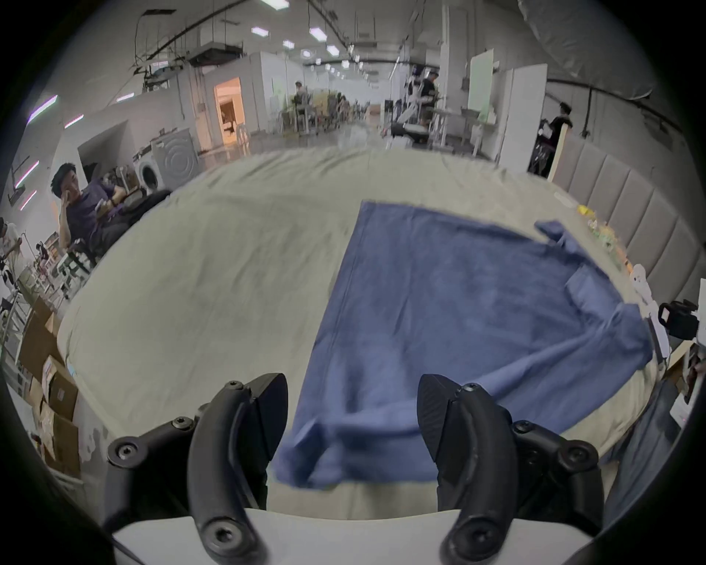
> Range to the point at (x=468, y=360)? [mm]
188 millimeters
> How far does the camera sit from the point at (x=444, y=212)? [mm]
387 millimeters
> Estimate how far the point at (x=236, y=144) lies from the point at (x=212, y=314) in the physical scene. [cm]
675 centimeters
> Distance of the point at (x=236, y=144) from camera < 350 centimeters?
no
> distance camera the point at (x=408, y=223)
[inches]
14 inches
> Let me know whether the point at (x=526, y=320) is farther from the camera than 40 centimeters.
no
